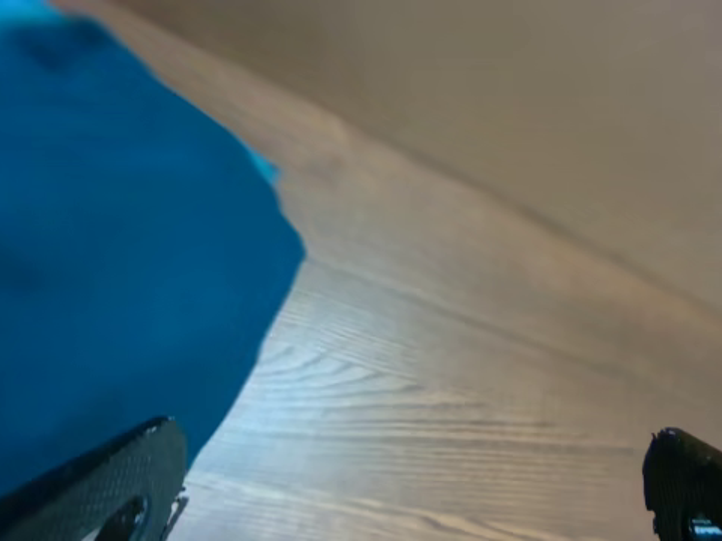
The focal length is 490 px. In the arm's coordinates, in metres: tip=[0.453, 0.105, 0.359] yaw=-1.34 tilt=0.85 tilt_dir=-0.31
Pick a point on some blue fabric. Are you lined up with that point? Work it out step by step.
Blue fabric: pixel (121, 248)
Where the gripper would land if lowered vertically: (209, 407)
Error right in the picture ≈ -0.061 m
Error up in the picture ≈ 0.090 m
Picture right, in the arm's axes = (cos(yaw), sin(yaw)) = (cos(-1.34), sin(-1.34)) = (0.229, -0.973)
Picture up, in the arm's axes = (-sin(yaw), cos(yaw)) = (0.973, 0.229)
Move = error right × picture right + error up × picture up = -0.061 × (0.229, -0.973) + 0.090 × (0.973, 0.229) = (0.074, 0.080) m
Goal = tip + move = (0.453, 0.105) + (0.074, 0.080) = (0.527, 0.185) m
Distance to move = √(0.074² + 0.080²) = 0.109 m
Lined up (within 0.02 m)? 0.109 ≥ 0.02, so no
